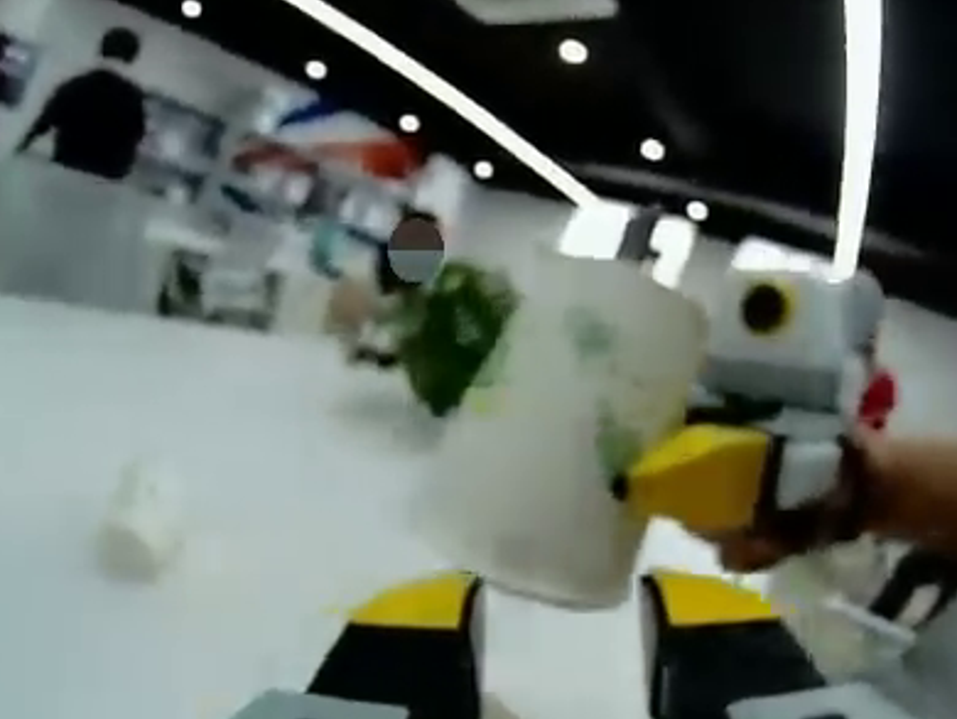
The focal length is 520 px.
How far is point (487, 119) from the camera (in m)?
4.60
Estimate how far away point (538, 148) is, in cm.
544.6
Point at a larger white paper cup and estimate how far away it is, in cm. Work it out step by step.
Pixel: (585, 381)
Edges: (510, 590), (613, 262)
Size in the image = √((613 − 510)² + (590 − 262)²) = 344 px
Real size ≈ 8.5 cm
Depth = focal length × real size / size in the image = 520 × 8.5 / 344 = 12.8 cm
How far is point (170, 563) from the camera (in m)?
0.31
